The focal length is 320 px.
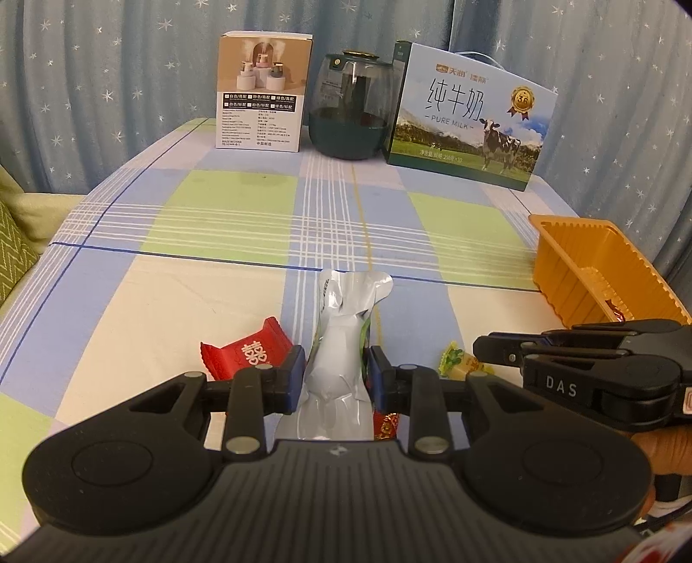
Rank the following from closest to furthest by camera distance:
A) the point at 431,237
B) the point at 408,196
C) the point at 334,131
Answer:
the point at 431,237
the point at 408,196
the point at 334,131

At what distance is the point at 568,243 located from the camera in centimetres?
32.2

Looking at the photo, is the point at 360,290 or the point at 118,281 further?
the point at 118,281

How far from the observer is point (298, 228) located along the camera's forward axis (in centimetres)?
33.0

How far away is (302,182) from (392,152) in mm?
169

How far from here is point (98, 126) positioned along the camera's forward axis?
61.3 cm

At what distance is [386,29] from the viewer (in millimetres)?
496

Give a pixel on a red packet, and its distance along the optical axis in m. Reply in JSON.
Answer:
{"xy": [247, 353], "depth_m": 0.184}

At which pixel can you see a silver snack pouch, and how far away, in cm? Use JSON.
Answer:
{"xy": [342, 342], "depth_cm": 14.8}

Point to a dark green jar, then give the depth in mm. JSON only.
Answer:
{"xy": [350, 117], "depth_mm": 441}

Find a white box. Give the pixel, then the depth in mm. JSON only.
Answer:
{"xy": [262, 111], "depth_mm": 432}

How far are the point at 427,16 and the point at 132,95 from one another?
68.3 centimetres

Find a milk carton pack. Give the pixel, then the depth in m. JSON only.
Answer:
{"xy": [469, 117], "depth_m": 0.440}

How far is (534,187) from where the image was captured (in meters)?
0.565

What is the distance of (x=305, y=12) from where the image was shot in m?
0.501

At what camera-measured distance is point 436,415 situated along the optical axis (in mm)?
71

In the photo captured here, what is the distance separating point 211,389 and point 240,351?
0.312 ft

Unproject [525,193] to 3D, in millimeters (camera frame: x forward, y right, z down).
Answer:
(522, 354, -152)

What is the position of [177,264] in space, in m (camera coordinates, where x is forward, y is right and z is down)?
(0.266, -0.144, -0.009)

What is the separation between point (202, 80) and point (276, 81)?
311 millimetres

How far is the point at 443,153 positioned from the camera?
482 mm

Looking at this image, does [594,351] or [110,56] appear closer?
[594,351]
